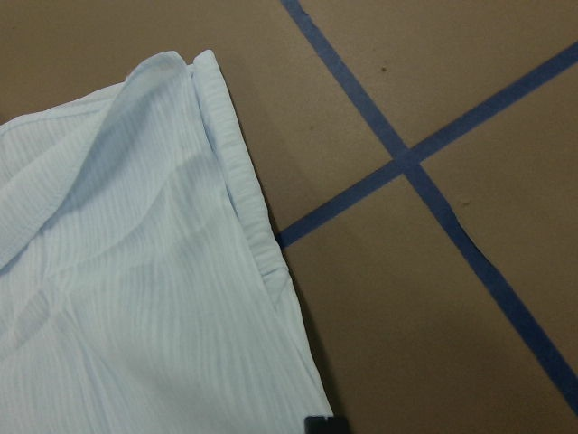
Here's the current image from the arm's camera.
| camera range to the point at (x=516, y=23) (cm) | 24 |
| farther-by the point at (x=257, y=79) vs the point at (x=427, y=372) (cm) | 7 |
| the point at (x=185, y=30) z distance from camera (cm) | 32 |
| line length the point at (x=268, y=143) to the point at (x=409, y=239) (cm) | 11 |
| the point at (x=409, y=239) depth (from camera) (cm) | 23 |
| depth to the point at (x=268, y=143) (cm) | 27 |
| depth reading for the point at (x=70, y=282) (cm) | 26 |
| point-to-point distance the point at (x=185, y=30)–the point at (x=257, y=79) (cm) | 8 |
